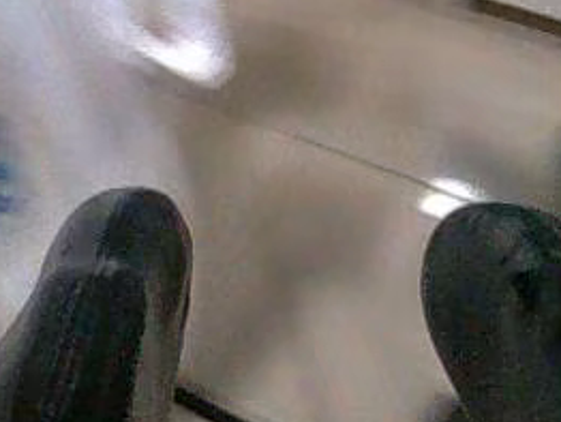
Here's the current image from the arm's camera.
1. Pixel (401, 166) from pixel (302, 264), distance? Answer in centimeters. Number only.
16.4
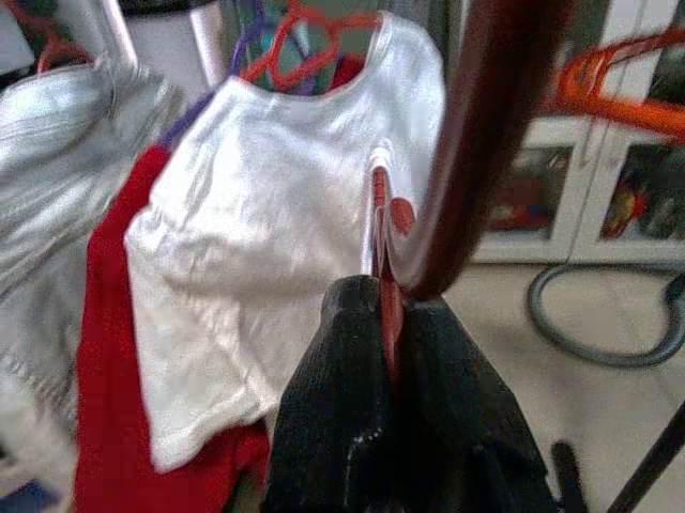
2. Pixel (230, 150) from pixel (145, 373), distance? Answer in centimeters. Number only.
16.8
